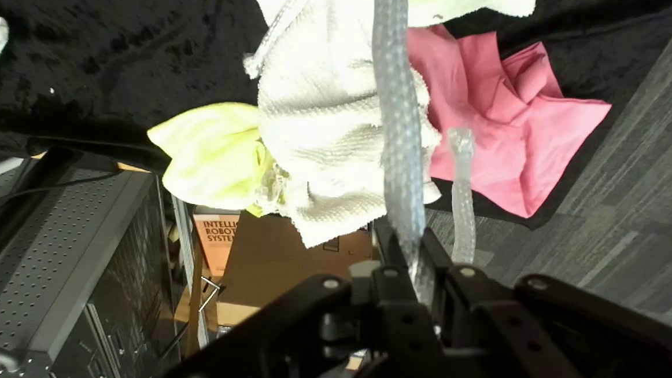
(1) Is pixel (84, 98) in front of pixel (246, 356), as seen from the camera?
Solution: no
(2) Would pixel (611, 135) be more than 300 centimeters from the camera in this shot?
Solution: no
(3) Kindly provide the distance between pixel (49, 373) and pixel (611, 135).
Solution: 190.8 centimeters
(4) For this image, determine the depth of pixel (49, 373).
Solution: 93.5 centimeters
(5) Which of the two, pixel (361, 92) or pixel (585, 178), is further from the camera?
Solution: pixel (585, 178)
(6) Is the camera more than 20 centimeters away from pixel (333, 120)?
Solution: yes
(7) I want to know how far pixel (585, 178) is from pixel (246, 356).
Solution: 195.8 centimeters
